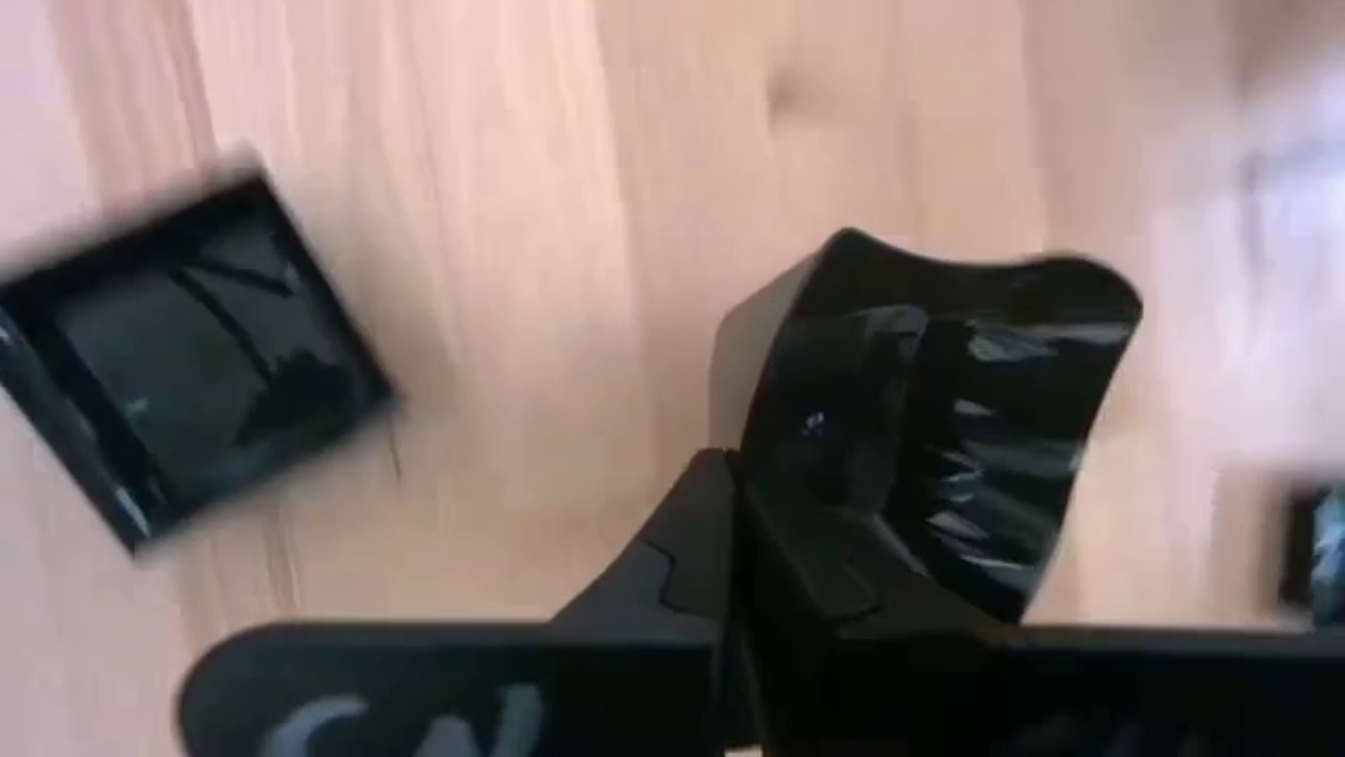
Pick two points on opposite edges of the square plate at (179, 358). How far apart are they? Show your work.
Actual size ≈ 6.2 cm
Opposite edges: (111, 226), (252, 487)
Apparent size = √((252 - 111)² + (487 - 226)²) = 297 px
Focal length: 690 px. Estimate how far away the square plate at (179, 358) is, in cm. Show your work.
Depth = focal length × actual size / apparent size = 690 × 6.2 / 297 = 14.4 cm
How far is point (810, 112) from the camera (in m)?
0.199
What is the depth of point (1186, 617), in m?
0.244
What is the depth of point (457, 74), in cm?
17.1
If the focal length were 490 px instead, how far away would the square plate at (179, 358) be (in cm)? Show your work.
Depth = focal length × actual size / apparent size = 490 × 6.2 / 297 = 10.2 cm
